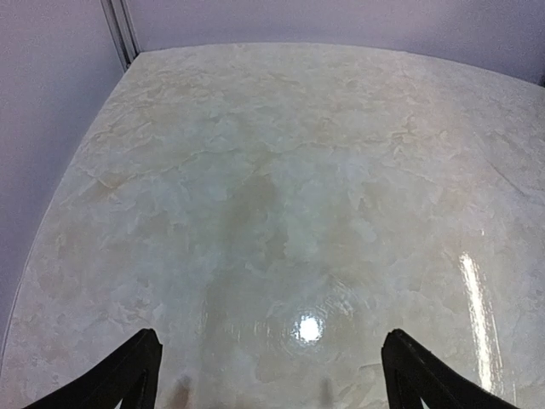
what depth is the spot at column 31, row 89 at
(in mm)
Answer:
The spot at column 31, row 89 lies at roughly 242 mm from the camera.
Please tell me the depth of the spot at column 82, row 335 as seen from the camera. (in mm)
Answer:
In camera coordinates, the spot at column 82, row 335 has a depth of 177 mm.
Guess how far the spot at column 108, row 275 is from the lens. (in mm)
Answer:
The camera sees the spot at column 108, row 275 at a depth of 206 mm.
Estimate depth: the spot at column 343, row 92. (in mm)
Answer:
From the lens, the spot at column 343, row 92 is about 335 mm away.
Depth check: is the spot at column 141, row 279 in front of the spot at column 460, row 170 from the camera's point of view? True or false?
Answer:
true
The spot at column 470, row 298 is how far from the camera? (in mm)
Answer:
The camera is separated from the spot at column 470, row 298 by 187 mm.
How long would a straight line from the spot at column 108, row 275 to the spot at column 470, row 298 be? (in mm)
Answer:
The direct distance between the spot at column 108, row 275 and the spot at column 470, row 298 works out to 295 mm.
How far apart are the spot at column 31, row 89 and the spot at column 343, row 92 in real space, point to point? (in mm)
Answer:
A straight line from the spot at column 31, row 89 to the spot at column 343, row 92 would be 383 mm long.
